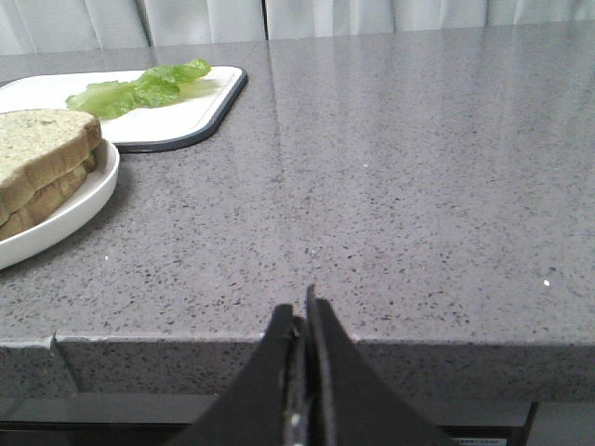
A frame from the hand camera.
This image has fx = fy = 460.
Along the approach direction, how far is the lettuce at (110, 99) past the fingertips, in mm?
About 353 millimetres along the axis.
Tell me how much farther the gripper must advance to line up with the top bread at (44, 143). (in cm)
It's 20.0 centimetres.
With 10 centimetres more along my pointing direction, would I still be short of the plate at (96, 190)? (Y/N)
Y
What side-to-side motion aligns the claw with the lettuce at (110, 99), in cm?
18.3 centimetres to the left, roughly.
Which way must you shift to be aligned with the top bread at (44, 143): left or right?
From what I can see, left.
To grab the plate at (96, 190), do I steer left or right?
Left, as far as I can tell.
